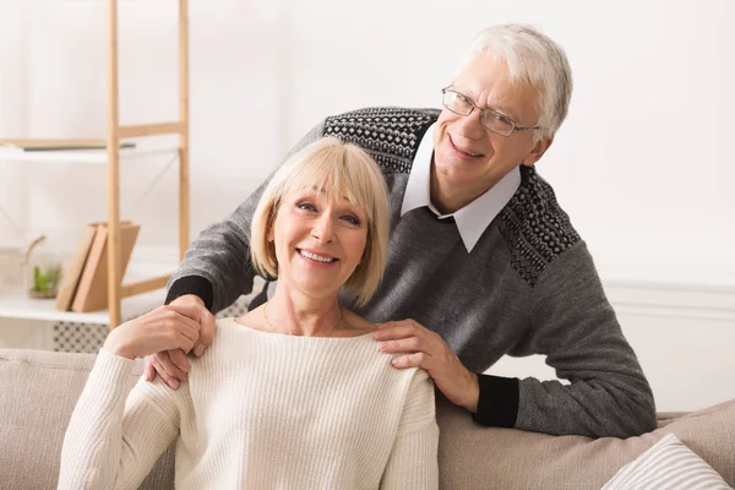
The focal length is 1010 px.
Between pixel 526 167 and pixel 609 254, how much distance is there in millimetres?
1314

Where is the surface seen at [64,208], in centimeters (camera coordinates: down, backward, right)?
(-14, -384, -115)

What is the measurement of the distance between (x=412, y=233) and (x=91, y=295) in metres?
1.64

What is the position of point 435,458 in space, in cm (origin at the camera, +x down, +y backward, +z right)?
(38, -178, 12)

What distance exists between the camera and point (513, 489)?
70.3 inches

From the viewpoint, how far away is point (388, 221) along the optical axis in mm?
1894

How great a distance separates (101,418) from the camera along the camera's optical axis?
165 cm

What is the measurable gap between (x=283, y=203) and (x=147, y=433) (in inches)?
18.3

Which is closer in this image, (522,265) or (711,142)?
(522,265)

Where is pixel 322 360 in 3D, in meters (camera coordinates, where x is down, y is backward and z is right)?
(0.21, -1.80, -0.08)

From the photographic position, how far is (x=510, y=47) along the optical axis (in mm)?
1878

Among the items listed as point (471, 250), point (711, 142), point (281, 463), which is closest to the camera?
point (281, 463)

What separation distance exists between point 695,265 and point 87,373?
205cm

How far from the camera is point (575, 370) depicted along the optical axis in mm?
1972

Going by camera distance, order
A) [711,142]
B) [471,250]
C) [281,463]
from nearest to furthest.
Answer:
[281,463] < [471,250] < [711,142]

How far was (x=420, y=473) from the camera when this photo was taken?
5.72 feet

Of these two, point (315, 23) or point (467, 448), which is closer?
point (467, 448)

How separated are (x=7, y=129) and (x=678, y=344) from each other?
2.55m

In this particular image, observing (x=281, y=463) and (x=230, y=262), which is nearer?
(x=281, y=463)

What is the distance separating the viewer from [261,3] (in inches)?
138

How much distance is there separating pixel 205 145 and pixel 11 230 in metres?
0.89

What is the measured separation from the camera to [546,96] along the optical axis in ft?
6.26

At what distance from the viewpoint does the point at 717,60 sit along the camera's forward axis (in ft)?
10.3
